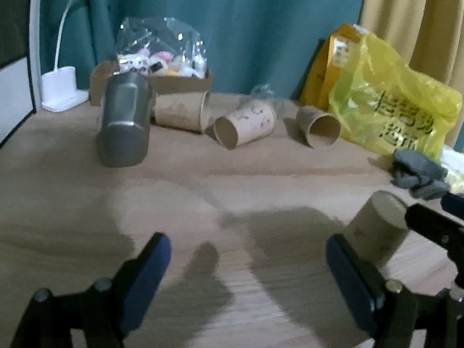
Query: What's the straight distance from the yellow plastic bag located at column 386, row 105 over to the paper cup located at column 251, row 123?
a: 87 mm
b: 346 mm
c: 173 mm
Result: b
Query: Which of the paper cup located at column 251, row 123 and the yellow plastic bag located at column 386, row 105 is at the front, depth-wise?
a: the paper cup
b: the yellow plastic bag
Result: a
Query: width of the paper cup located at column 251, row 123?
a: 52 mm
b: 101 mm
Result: a
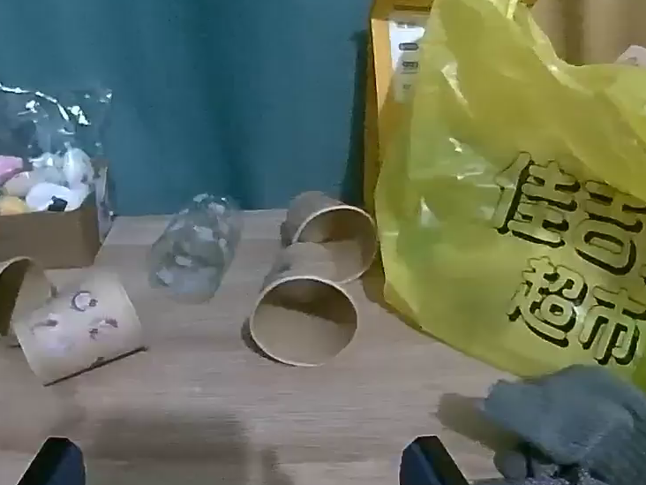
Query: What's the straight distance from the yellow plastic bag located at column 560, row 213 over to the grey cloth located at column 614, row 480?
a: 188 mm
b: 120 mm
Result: a
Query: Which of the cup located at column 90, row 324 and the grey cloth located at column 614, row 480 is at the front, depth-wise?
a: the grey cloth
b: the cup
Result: a
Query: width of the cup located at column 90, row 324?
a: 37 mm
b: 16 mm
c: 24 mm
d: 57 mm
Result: d
